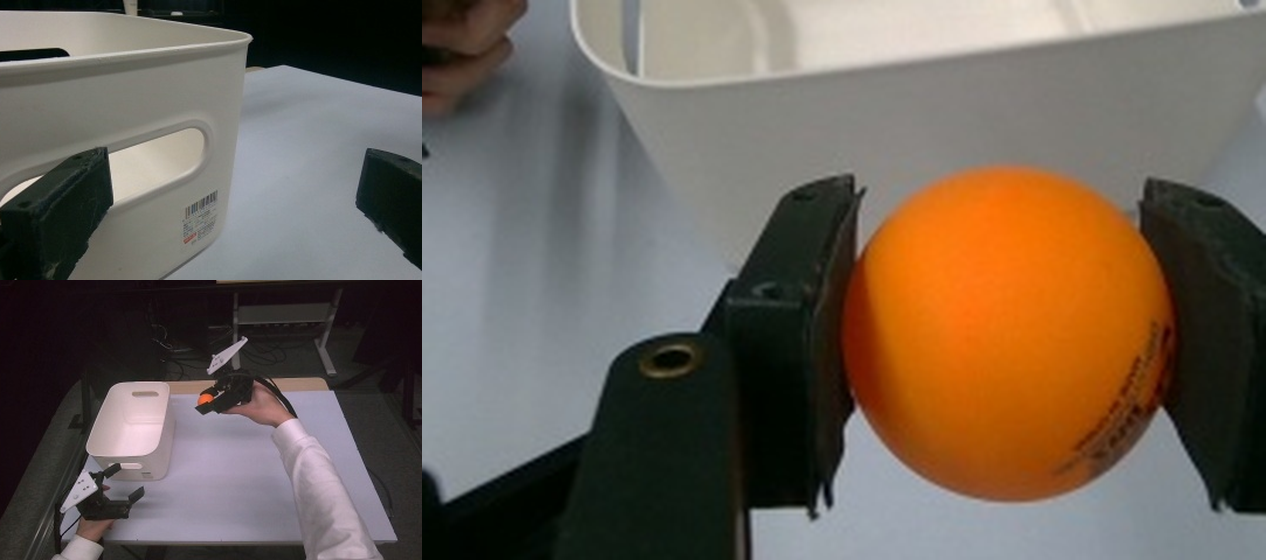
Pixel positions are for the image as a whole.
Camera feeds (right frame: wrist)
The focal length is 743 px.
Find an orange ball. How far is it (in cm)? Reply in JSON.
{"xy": [999, 351], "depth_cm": 7.6}
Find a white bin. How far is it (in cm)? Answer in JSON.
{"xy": [954, 28], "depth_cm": 43.0}
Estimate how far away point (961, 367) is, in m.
0.076
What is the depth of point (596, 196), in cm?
36.1
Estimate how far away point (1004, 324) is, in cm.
7.7
